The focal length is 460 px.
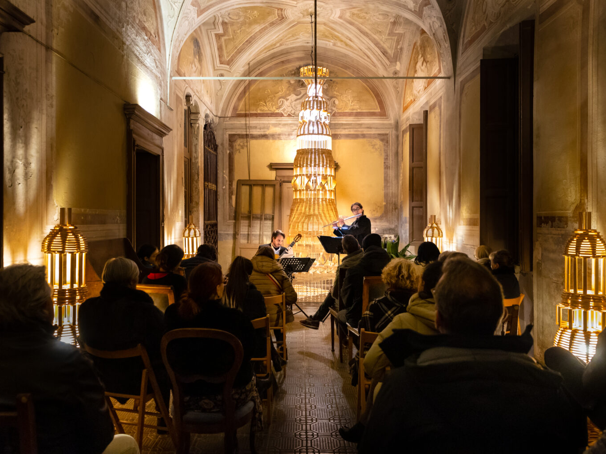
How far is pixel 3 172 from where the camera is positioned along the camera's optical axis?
11.4 ft

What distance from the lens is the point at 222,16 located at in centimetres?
975

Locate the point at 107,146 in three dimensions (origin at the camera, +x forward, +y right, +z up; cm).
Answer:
(558, -235, 97)

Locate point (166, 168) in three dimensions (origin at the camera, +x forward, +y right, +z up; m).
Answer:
(7.73, -2.28, 0.98)

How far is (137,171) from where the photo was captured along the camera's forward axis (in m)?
7.15

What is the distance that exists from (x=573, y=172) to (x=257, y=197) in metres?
8.89

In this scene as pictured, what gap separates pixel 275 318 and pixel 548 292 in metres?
2.75

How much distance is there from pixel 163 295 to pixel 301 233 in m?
6.37

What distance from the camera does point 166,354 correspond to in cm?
233

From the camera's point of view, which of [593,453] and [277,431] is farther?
[277,431]

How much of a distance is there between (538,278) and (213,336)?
3.89m

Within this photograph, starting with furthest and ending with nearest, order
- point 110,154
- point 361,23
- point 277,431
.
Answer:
point 361,23 → point 110,154 → point 277,431

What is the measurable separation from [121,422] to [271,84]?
34.8 feet

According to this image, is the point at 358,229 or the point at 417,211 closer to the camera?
the point at 358,229

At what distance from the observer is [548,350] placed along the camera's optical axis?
93.7 inches

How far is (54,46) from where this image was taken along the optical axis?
4269 mm

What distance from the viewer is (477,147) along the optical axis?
6.32 m

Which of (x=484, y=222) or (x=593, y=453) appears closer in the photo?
(x=593, y=453)

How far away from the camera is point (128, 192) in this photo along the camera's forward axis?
6133 millimetres

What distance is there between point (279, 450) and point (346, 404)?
0.88 m

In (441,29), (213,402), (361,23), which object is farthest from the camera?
(361,23)

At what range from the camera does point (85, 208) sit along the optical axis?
4.95 meters

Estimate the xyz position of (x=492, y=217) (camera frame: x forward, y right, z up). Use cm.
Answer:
(565, 235, 12)
